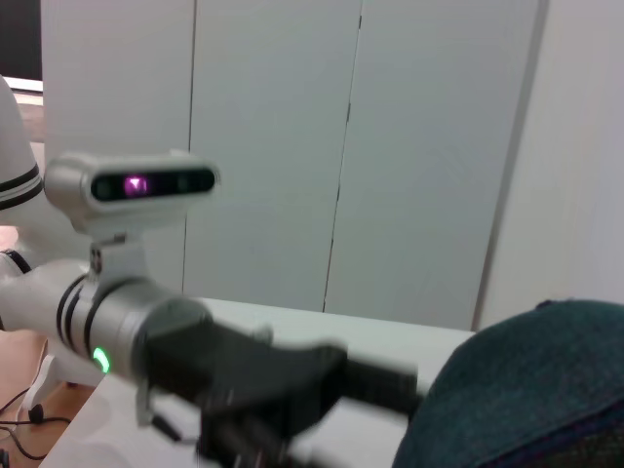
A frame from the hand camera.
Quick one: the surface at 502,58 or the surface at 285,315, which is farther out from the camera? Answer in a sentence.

Between the surface at 502,58 and the surface at 285,315, the one that lies farther from the camera is the surface at 502,58.

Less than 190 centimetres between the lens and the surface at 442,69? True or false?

True

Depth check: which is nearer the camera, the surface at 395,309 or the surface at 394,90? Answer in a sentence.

Looking at the surface at 395,309 and the surface at 394,90, what sits nearer the lens is the surface at 394,90.

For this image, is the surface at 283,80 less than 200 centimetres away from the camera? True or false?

True

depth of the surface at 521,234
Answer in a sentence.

Relative to the camera, the surface at 521,234 sits at a depth of 107.2 centimetres.

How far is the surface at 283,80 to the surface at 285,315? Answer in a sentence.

The estimated distance from the surface at 285,315 to the surface at 283,80 is 63.0 centimetres.

